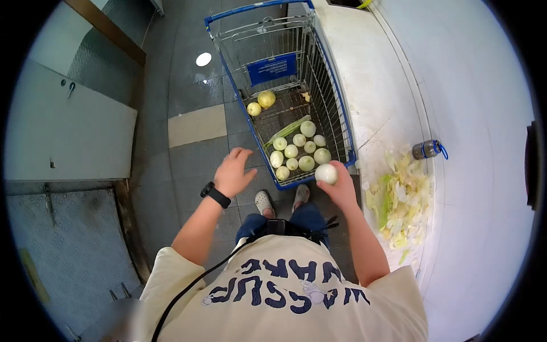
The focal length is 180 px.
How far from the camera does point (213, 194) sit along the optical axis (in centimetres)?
38.3

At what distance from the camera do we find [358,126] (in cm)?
64.3

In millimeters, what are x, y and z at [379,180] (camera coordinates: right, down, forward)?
(444, 59, 627)

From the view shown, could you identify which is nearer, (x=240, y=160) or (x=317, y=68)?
(x=240, y=160)

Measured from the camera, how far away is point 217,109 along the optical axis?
1434 millimetres

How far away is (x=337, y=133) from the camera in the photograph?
790 mm

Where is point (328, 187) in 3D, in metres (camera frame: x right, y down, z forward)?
(0.154, 0.058, 0.460)

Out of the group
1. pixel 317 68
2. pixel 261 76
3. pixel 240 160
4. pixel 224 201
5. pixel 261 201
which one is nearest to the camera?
pixel 224 201

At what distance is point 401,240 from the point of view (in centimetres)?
59.6

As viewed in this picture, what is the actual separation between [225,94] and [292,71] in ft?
2.618

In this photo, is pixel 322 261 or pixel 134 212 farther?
pixel 134 212

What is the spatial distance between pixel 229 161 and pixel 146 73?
6.880 ft

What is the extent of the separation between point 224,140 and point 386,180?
122.4 cm

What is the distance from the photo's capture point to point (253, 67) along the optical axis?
2.568ft

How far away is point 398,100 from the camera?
2.124ft

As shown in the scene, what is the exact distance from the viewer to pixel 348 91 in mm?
646

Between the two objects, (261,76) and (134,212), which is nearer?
(261,76)

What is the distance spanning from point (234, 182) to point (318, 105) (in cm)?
71.7

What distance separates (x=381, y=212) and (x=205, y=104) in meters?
1.547

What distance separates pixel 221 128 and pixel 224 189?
3.713 ft

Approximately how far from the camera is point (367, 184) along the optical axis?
628mm

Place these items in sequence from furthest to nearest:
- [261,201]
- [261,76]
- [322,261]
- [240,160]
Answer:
[261,201] → [261,76] → [240,160] → [322,261]

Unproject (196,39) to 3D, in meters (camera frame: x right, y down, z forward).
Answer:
(-0.823, -1.387, 1.407)
